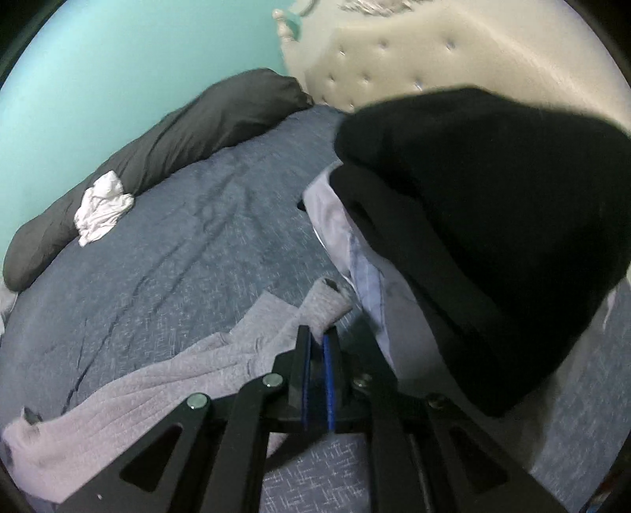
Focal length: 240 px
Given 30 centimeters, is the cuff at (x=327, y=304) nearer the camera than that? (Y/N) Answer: Y
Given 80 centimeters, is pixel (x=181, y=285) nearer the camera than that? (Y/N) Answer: Y
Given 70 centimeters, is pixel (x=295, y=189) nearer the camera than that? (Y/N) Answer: Y
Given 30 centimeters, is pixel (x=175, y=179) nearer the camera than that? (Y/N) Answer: N
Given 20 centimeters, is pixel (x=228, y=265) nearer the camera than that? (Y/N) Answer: N
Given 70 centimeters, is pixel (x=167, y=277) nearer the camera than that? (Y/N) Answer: Y
